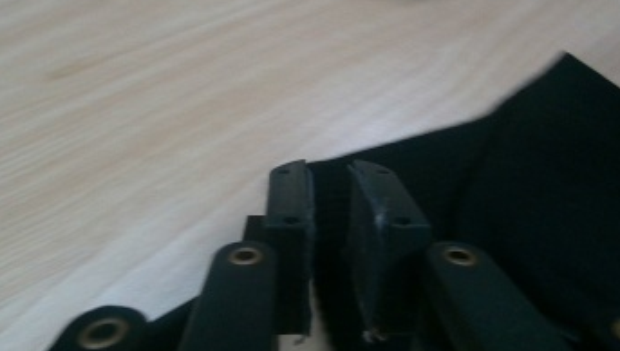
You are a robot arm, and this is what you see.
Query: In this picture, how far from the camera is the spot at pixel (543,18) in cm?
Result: 19.9 centimetres
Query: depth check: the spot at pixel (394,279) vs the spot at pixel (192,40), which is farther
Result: the spot at pixel (192,40)
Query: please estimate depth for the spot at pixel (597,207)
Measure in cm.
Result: 12.8 centimetres
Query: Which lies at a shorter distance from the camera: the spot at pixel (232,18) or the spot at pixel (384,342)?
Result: the spot at pixel (384,342)
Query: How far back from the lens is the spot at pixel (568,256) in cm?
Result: 11.4 centimetres
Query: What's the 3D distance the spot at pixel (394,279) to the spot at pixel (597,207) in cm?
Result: 9.1 centimetres
